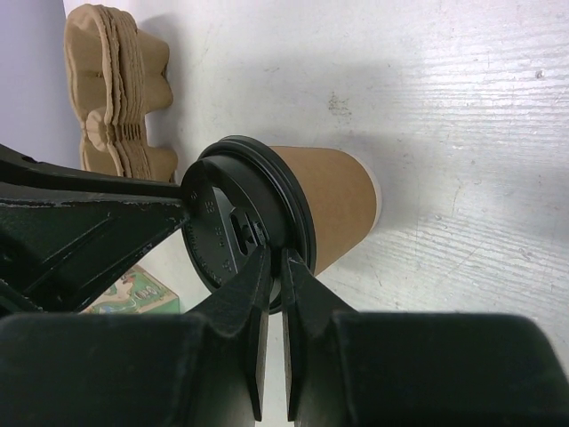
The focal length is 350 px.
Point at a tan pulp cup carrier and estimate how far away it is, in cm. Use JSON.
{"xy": [116, 62], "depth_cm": 28.7}
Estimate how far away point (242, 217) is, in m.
0.152
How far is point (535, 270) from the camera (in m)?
0.169
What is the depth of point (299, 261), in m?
0.125
